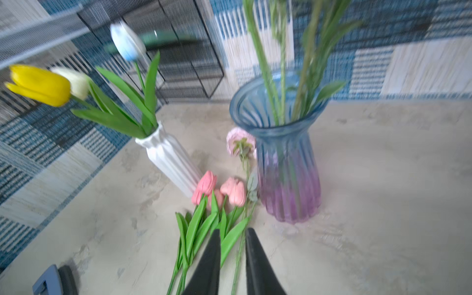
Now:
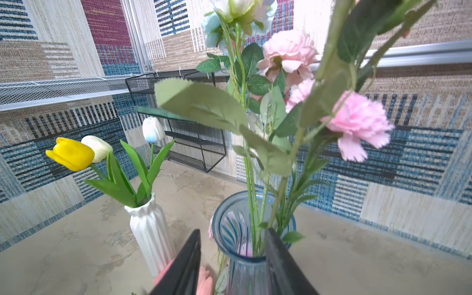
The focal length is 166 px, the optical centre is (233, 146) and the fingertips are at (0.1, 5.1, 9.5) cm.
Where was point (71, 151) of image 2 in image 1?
[38, 80]
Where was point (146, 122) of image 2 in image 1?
[114, 31]
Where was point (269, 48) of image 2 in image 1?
out of view
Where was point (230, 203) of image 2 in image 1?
[244, 93]
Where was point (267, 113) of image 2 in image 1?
out of view
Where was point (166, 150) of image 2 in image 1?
[154, 68]
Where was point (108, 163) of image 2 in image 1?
[94, 95]
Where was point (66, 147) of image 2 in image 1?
[29, 75]
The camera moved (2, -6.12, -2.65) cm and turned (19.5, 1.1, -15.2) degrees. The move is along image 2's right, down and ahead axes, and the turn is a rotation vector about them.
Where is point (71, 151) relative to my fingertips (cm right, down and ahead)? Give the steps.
In image 1: (38, 80)
Lens distortion: small
Without the rotation = (38, 80) rotated by (-19.5, -1.1, 15.2) degrees = (68, 95)
Parallax in y = 95 - 151 = -56 px
Pixels from centre = 95 - 146 = -51 px
Depth = (focal length * move down - pixels from centre * move ahead) / parallax = (166 * (-6.12) - (-51) * (-2.65)) / (-56) = (-1015.92 - 135.15) / (-56) = -1151.07 / (-56) = 20.6 cm
Right of the camera = (x - centre x) * depth / focal length = (71 - 233) * 20.6 / 166 = -20.1 cm
Down from the camera = (y - centre y) * depth / focal length = (151 - 146) * 20.6 / 166 = 0.6 cm
Offset = (right, down, depth) - fingertips = (-20.1, 0.6, 20.6) - (0.1, 5.1, 9.5) = (-20.2, -4.5, 11.1) cm
Would closing now pinch that exact spot? no
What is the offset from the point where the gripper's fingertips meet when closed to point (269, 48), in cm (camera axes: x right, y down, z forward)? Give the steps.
In image 1: out of view, so can't triangulate
Depth ≈ 22.0 cm
Right of the camera ≈ 4.7 cm
Down from the camera ≈ -12.1 cm
Offset = (right, down, depth) - fingertips = (4.7, -12.1, 22.0) - (0.1, 5.1, 9.5) = (4.6, -17.2, 12.5) cm
Would closing now pinch that exact spot? no
